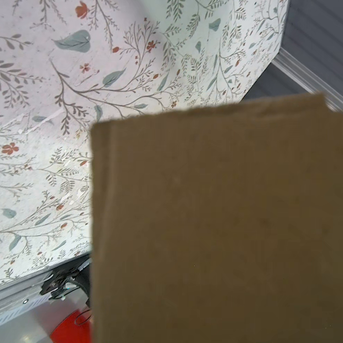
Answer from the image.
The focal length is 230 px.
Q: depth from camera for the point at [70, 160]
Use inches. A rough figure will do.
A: Around 13 inches.
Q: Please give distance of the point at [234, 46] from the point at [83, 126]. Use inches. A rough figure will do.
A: Around 13 inches.
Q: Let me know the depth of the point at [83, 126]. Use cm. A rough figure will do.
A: Around 31 centimetres.
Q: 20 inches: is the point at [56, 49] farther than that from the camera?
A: No.
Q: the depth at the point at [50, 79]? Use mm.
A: Around 236 millimetres.
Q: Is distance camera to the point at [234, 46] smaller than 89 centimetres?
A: Yes.
